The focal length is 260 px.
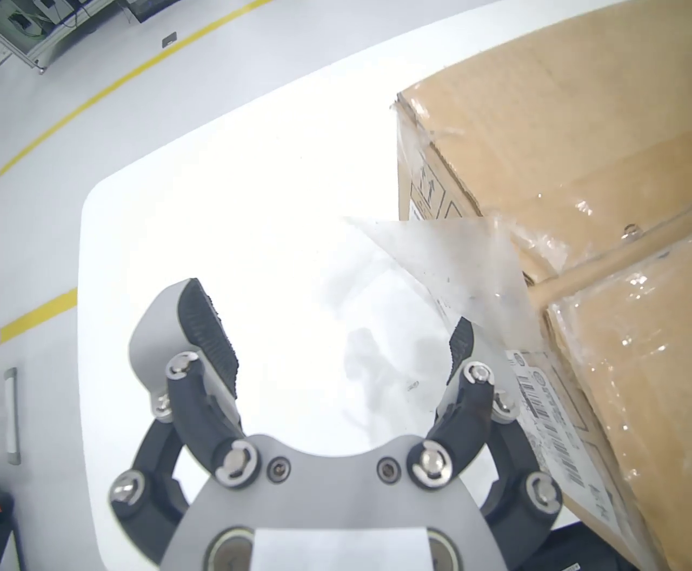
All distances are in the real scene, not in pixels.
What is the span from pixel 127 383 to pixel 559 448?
43.0cm

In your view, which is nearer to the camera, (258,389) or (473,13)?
(258,389)

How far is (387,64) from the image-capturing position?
1.125ft

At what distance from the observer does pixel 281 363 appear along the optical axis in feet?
0.919

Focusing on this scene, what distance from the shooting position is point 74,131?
4.950 feet

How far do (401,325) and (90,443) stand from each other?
1.393 ft

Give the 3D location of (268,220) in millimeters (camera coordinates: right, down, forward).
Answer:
(-86, -85, 326)

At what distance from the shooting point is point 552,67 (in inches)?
4.48

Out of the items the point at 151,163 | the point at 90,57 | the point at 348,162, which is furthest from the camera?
the point at 90,57

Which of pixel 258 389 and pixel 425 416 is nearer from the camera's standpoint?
pixel 425 416

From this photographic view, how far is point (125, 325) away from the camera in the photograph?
1.106ft

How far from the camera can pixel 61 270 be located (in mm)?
1256

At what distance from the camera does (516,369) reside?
0.432ft

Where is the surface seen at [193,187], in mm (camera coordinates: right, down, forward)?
(-209, -145, 368)

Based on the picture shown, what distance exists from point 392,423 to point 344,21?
1771 millimetres

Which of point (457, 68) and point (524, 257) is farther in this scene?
point (457, 68)

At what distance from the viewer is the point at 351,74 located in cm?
35.3

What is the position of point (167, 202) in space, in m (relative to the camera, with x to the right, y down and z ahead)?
(-0.251, -0.126, 0.372)

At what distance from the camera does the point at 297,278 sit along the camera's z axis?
29.9 cm

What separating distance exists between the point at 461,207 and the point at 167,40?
7.829 ft

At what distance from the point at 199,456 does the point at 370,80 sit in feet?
1.437

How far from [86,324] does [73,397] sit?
1.169 m

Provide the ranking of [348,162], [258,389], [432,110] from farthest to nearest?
[348,162] → [258,389] → [432,110]
